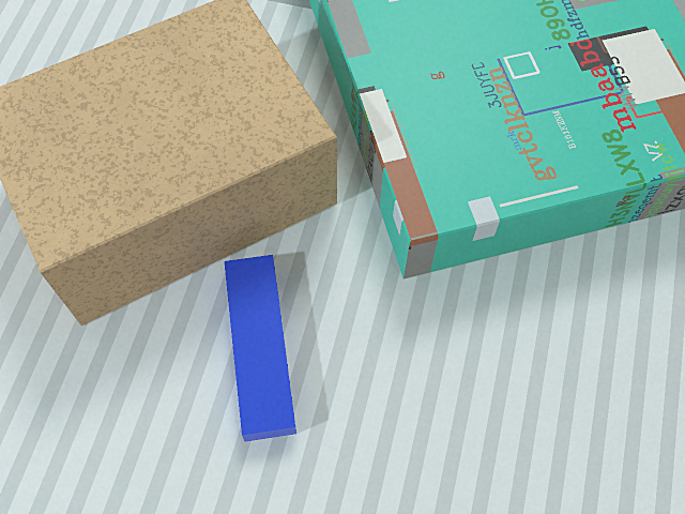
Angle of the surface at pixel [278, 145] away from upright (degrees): 90°
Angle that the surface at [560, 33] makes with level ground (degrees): 0°
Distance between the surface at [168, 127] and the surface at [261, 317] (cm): 8.8 cm
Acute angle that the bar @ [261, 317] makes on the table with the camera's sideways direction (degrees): 81°
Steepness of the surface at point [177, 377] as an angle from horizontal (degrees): 0°
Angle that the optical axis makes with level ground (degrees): 64°
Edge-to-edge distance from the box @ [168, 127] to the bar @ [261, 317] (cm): 0.7 cm
